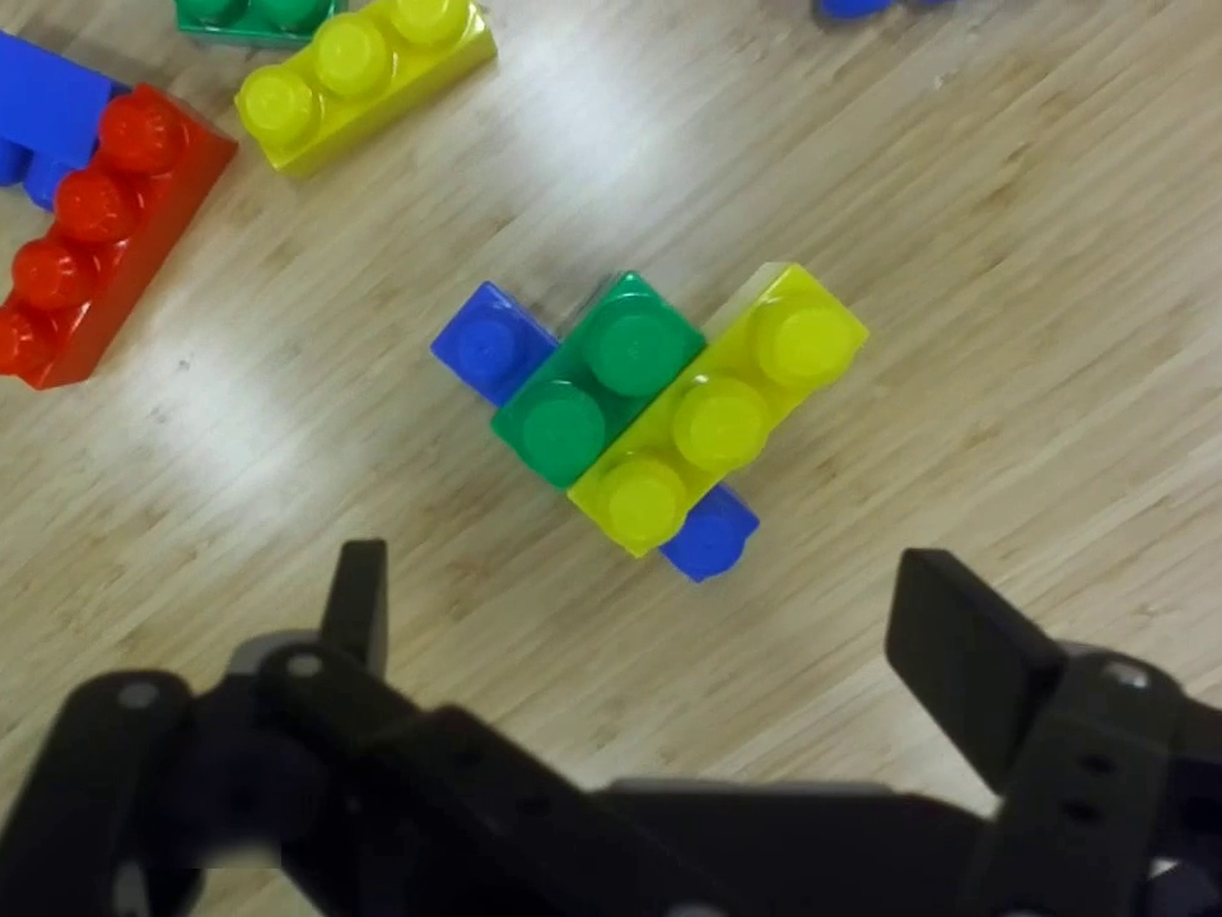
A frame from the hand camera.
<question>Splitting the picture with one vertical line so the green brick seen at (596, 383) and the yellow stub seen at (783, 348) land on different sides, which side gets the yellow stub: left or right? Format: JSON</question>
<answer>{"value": "right"}</answer>
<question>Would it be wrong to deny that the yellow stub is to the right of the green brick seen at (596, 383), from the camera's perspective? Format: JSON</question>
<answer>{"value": "yes"}</answer>
